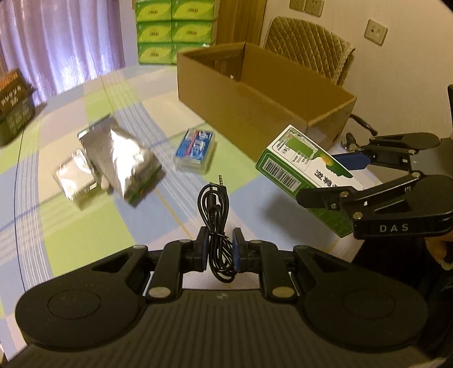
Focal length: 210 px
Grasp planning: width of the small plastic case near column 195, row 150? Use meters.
0.055
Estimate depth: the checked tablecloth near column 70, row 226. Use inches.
9.8
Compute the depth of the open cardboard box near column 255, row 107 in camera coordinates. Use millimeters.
310
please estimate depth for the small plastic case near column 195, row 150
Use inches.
12.7
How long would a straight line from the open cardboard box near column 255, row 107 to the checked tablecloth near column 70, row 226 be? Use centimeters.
33.5
